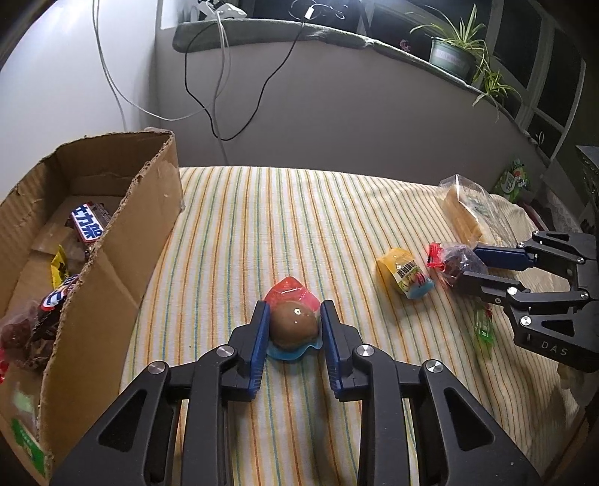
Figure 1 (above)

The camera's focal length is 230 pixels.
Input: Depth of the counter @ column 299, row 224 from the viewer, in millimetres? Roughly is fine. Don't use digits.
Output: one hundred seventy-five millimetres
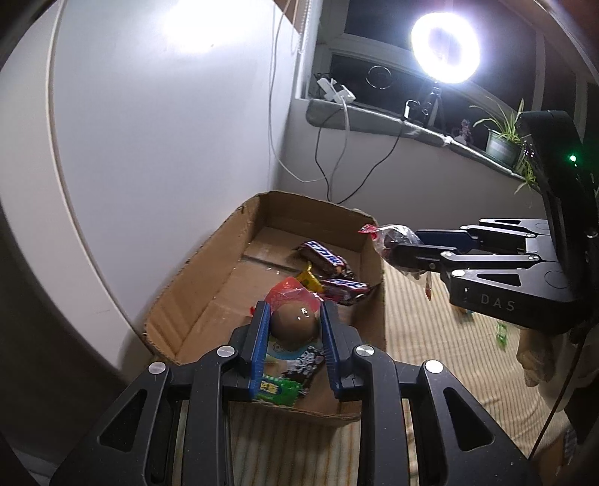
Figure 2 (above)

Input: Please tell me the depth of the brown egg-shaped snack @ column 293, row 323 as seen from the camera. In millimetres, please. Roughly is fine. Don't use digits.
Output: one hundred six millimetres
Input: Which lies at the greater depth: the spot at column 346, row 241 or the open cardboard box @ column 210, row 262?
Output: the spot at column 346, row 241
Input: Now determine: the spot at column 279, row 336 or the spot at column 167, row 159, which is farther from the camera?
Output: the spot at column 167, row 159
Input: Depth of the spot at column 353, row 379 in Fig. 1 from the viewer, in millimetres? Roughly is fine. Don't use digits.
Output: seventy millimetres
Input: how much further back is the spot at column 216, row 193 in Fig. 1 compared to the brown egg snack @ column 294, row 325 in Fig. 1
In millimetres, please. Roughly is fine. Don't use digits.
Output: seventy-seven millimetres
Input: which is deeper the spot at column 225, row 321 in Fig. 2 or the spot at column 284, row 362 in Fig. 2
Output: the spot at column 225, row 321 in Fig. 2
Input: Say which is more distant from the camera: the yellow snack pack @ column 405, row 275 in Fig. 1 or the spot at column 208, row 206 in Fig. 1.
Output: the spot at column 208, row 206 in Fig. 1
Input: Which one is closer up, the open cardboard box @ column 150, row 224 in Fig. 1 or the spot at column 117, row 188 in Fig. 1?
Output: the open cardboard box @ column 150, row 224 in Fig. 1
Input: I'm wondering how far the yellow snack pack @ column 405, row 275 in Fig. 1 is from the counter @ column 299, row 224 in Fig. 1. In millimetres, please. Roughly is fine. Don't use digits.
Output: eighty-five millimetres
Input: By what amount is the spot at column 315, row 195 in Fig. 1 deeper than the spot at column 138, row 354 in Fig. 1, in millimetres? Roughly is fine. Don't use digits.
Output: one hundred seven millimetres
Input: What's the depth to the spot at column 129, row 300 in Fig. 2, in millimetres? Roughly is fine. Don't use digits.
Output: one hundred forty-six millimetres
